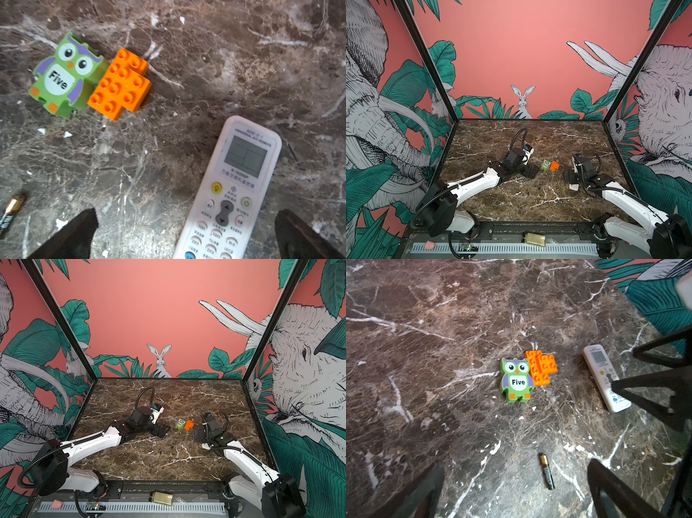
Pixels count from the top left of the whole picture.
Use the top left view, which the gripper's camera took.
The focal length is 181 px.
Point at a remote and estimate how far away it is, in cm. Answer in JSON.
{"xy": [230, 200], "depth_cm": 14.7}
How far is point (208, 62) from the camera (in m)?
0.186
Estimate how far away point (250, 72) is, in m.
0.182
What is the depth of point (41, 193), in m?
0.177
